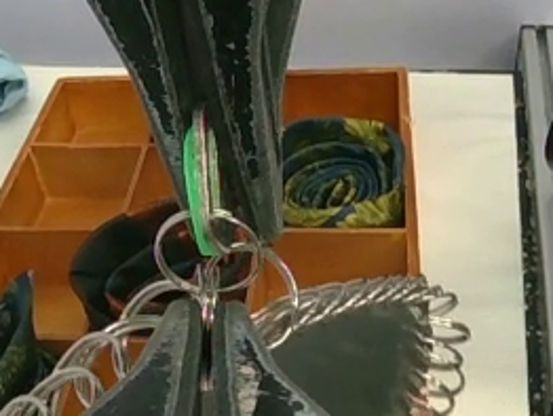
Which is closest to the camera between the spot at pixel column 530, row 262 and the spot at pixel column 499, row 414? spot at pixel column 499, row 414
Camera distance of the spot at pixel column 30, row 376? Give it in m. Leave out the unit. 0.380
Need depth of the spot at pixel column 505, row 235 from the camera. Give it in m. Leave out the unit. 0.526
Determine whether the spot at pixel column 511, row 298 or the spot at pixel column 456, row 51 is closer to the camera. spot at pixel column 511, row 298
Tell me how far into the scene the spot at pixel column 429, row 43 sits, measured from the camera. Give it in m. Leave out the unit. 0.731
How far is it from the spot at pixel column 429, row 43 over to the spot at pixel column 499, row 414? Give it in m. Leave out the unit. 0.395
